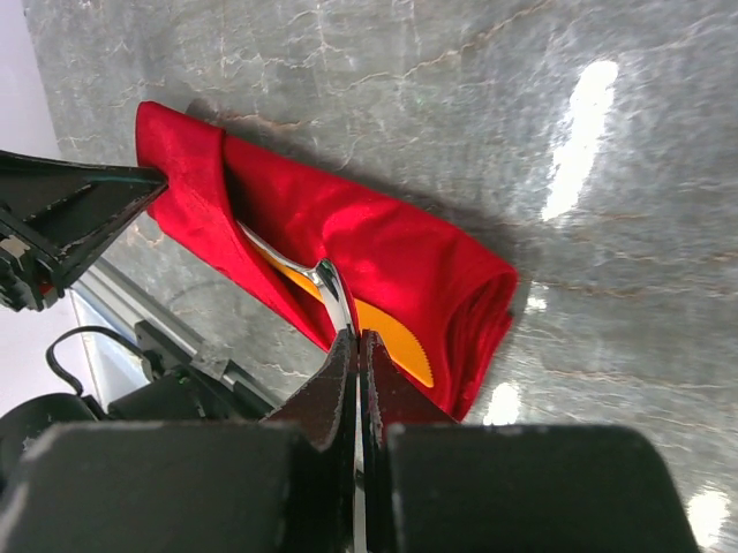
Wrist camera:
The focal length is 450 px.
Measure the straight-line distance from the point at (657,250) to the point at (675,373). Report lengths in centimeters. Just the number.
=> 4.0
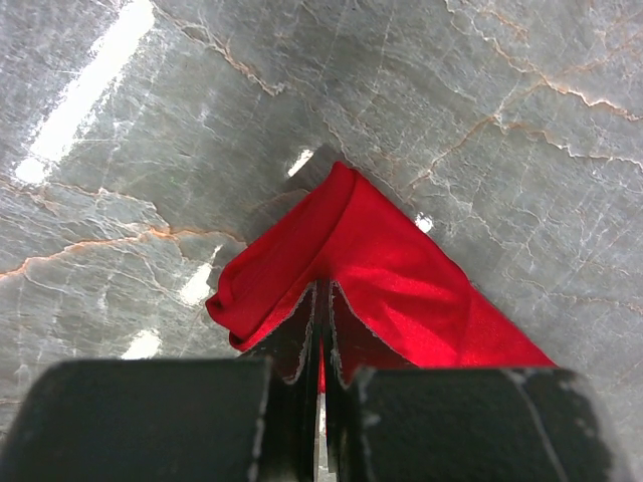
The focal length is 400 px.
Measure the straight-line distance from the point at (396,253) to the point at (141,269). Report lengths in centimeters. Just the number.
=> 10.4
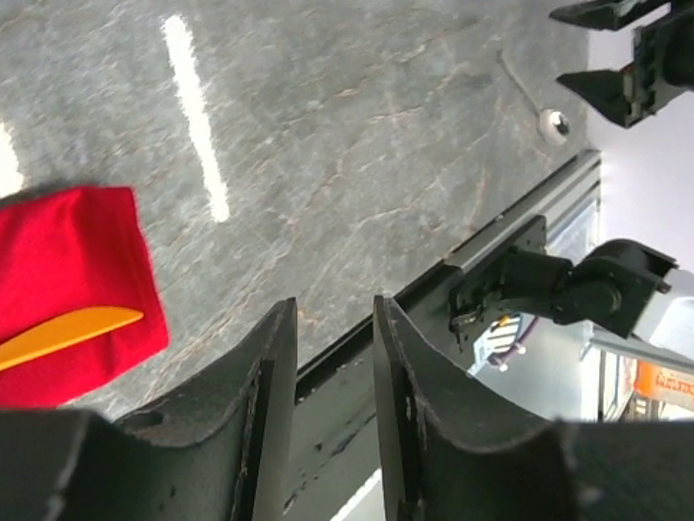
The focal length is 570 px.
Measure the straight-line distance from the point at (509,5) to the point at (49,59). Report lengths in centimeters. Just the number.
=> 42.6
